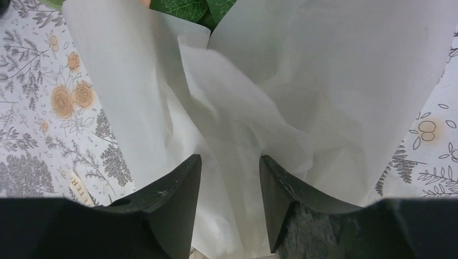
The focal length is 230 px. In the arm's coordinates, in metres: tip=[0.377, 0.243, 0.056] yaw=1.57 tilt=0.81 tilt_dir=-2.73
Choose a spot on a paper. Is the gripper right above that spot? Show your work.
Paper: at (304, 78)
Spot straight below the gripper: (233, 158)
Error right in the picture: about 0.041 m
Error up in the picture: about 0.051 m
Picture right, in the arm's axes = (cos(yaw), sin(yaw)) = (cos(1.57), sin(1.57)) = (0.001, 1.000)
Picture up, in the arm's axes = (-sin(yaw), cos(yaw)) = (-1.000, 0.001)
Move = error right * picture right + error up * picture up = 0.041 * (0.001, 1.000) + 0.051 * (-1.000, 0.001) = (-0.051, 0.041) m
Target = tip + move = (0.377, 0.243) + (-0.051, 0.041) = (0.326, 0.284) m
Distance to move = sqrt((-0.051)^2 + 0.041^2) = 0.065 m
Lined up (within 0.02 m)? 0.065 >= 0.02, so no
